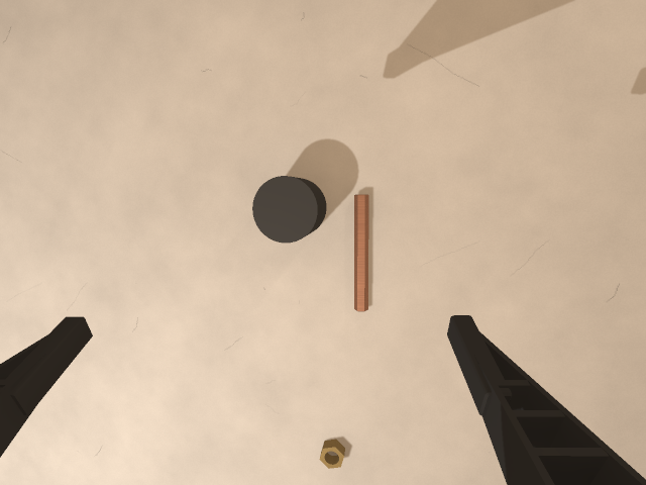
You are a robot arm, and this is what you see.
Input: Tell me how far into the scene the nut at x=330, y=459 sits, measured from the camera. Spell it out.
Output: Twenty-six centimetres.
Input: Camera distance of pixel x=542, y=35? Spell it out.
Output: Twenty centimetres.
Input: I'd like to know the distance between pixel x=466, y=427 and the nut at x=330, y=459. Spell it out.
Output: Ten centimetres.
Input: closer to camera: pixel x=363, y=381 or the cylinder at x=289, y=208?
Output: The cylinder at x=289, y=208.
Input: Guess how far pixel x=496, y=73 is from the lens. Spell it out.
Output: Twenty-one centimetres.
